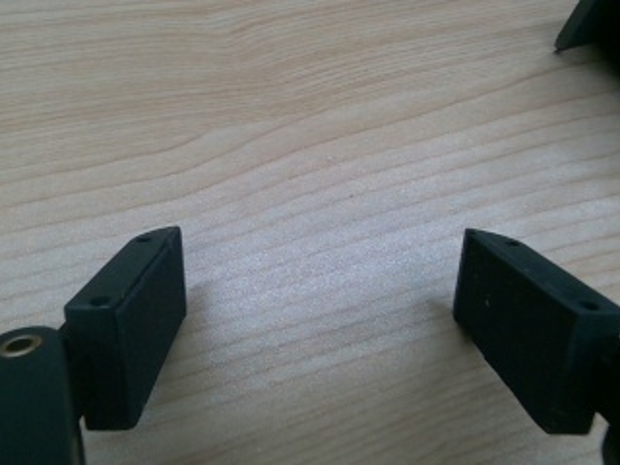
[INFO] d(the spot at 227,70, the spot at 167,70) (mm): 21
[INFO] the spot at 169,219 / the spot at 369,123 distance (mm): 71
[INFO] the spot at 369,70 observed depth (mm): 151
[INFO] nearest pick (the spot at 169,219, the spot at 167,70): spot at 169,219
